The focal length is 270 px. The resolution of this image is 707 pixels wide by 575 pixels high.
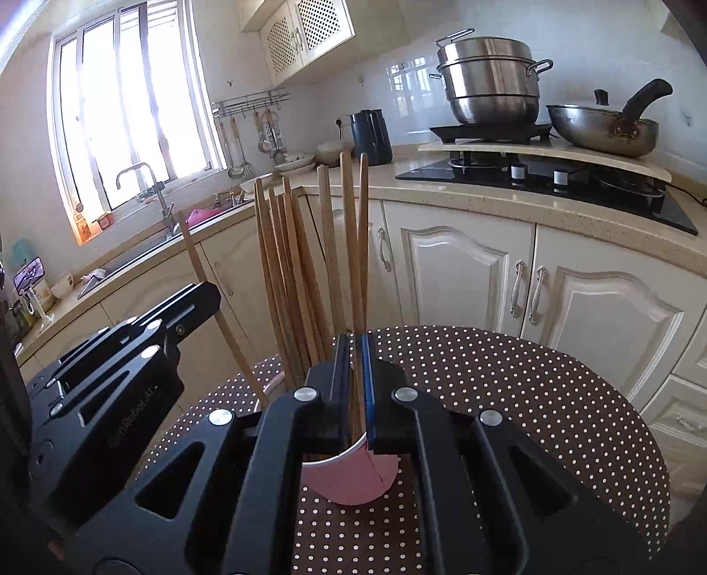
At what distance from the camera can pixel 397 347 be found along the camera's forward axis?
0.320 m

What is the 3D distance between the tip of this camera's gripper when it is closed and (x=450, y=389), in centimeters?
17.5

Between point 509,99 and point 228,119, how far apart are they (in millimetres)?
1327

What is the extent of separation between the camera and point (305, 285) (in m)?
0.177

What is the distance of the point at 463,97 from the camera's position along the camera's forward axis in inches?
21.92

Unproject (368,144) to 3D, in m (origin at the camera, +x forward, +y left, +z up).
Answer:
(0.988, -0.048, 0.498)

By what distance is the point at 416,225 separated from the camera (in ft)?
2.171

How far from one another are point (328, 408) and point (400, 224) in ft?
2.170

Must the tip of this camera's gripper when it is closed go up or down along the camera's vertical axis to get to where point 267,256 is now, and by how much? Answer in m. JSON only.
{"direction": "up", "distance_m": 0.047}

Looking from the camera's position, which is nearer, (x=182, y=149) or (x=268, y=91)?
(x=182, y=149)

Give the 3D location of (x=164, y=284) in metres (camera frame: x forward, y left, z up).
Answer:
(0.740, 0.633, -0.039)

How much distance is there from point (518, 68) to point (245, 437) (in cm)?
78.4

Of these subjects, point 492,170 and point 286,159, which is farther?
point 286,159

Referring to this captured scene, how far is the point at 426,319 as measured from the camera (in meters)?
0.811

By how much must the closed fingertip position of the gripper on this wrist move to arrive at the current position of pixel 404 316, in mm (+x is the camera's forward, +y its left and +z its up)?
(767, -160, -112)

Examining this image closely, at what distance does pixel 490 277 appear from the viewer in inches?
21.83

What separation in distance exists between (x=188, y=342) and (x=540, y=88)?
154.3cm

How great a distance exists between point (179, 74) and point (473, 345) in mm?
1777

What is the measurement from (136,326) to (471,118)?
76.7 centimetres

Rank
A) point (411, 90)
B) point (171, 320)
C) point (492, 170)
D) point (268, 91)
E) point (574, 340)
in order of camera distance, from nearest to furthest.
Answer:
point (171, 320), point (574, 340), point (492, 170), point (411, 90), point (268, 91)

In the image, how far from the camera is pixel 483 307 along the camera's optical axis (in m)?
0.607

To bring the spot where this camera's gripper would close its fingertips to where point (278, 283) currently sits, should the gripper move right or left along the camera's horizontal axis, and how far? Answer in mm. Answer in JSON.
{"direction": "left", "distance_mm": 52}

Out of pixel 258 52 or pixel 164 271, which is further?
pixel 258 52

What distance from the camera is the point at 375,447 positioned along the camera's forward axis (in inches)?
2.62

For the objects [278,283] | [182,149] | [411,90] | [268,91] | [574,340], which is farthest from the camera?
[268,91]

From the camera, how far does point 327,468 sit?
0.386 feet

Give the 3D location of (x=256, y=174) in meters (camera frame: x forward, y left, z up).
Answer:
(1.381, 0.550, 0.540)
